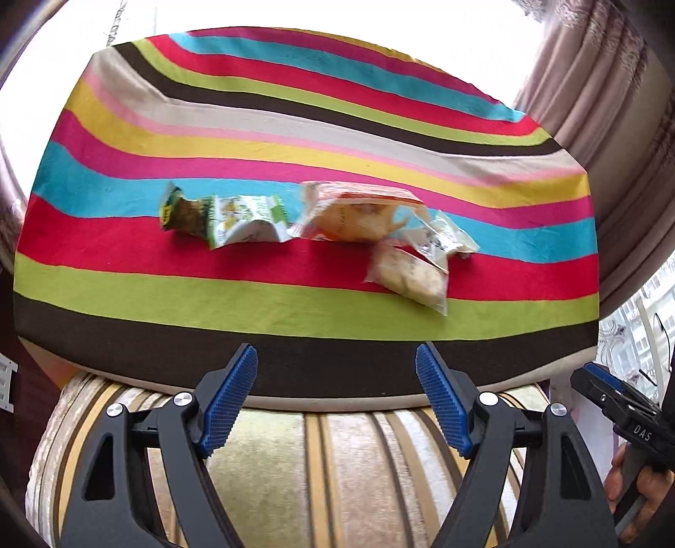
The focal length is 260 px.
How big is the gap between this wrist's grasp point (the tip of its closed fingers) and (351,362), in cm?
5.6

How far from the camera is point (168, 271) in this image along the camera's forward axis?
182mm

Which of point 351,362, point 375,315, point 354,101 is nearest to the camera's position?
point 351,362

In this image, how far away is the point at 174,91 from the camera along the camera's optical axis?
273 millimetres

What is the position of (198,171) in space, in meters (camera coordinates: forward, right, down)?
(0.253, -0.163, -0.127)

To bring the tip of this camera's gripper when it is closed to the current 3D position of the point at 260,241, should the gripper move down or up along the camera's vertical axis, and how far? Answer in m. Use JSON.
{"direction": "up", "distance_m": 0.069}

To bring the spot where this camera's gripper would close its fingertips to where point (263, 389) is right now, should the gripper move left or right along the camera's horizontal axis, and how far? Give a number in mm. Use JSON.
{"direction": "left", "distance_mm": 49}

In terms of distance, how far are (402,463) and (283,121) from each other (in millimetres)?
426

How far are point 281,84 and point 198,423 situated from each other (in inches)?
19.38

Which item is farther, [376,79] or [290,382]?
[376,79]

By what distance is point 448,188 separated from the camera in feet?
1.176

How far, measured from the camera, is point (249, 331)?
0.176 meters

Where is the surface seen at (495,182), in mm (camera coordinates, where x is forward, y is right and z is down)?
(377, 276, -174)

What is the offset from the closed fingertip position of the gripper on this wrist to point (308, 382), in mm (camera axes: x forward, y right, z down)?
(35, -20, 33)

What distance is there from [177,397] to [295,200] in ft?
0.739

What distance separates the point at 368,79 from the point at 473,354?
0.528 meters

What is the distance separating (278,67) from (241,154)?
0.843ft

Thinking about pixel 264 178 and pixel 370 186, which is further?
pixel 264 178

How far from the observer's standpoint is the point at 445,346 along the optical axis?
0.206 m

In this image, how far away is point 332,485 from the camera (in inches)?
4.08

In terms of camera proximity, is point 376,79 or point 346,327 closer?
point 346,327

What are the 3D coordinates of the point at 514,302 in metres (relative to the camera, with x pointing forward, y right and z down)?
(0.260, 0.209, 0.025)

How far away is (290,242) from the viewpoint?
0.743 feet

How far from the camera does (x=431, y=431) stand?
0.477 ft

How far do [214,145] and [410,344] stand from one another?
0.327m

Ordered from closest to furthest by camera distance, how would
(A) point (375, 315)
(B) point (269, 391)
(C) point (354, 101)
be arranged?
1. (B) point (269, 391)
2. (A) point (375, 315)
3. (C) point (354, 101)

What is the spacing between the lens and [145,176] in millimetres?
230
